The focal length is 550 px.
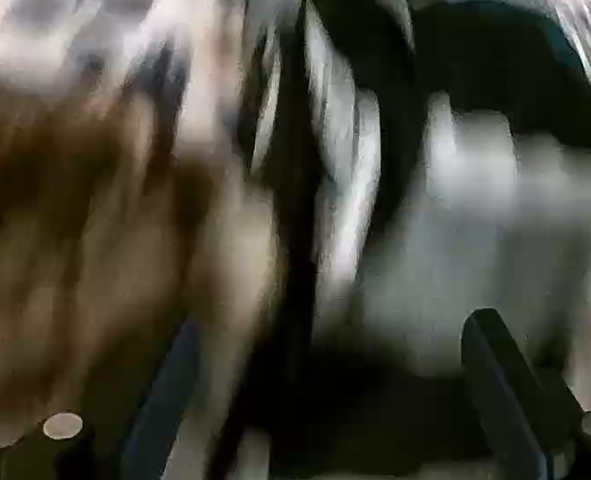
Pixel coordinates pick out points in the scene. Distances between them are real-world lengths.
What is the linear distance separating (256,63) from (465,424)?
0.194 m

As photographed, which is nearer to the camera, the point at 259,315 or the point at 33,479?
the point at 33,479

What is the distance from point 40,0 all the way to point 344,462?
0.759ft

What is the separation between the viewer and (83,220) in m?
0.194

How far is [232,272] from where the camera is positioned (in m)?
0.220

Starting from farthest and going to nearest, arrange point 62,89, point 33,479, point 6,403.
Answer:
point 62,89 → point 6,403 → point 33,479

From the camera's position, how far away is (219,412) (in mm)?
204

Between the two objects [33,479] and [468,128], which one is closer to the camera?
[33,479]

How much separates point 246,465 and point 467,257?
0.412ft

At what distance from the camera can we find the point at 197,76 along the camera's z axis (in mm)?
230

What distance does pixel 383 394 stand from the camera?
0.728 ft

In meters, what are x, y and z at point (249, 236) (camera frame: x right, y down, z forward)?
(-0.019, -0.001, 0.226)

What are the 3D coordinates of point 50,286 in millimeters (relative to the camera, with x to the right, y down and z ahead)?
(-89, 19, 183)

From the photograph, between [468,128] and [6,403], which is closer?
[6,403]

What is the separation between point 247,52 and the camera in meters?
0.244

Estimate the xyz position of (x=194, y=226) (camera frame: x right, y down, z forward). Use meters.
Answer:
(-0.041, -0.005, 0.216)

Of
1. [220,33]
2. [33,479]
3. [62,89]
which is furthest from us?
[220,33]

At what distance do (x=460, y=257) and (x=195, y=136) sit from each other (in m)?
0.124

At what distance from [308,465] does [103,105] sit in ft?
0.543

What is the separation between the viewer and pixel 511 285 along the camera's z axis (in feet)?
0.788

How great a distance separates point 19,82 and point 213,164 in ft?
0.291

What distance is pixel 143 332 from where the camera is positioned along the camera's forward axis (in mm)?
197

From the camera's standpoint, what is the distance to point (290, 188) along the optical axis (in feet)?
0.785
